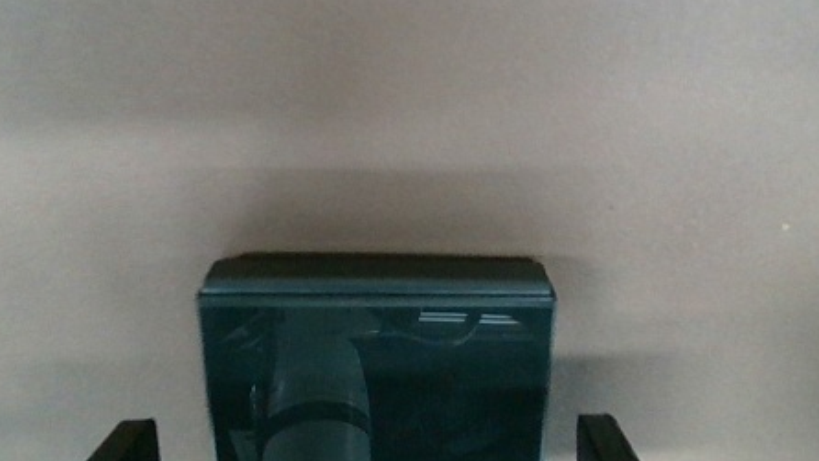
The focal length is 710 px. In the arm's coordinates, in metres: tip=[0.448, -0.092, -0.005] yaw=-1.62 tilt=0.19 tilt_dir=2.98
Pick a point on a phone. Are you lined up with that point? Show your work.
Phone: at (371, 427)
Where the gripper would land: (368, 430)
Gap right in the picture ≈ 0.002 m
Gap up in the picture ≈ 0.011 m
Picture right, in the arm's axes = (cos(yaw), sin(yaw)) = (cos(-1.62), sin(-1.62)) = (-0.049, -0.999)
Picture up, in the arm's axes = (-sin(yaw), cos(yaw)) = (0.999, -0.049)
Move = gap right × picture right + gap up × picture up = 0.002 × (-0.049, -0.999) + 0.011 × (0.999, -0.049) = (0.011, -0.003) m
Goal = tip + move = (0.448, -0.092) + (0.011, -0.003) = (0.459, -0.095) m
Length of the move = √(0.011² + (-0.003)²) = 0.011 m
Lined up (within 0.02 m)? 0.011 < 0.02, so yes
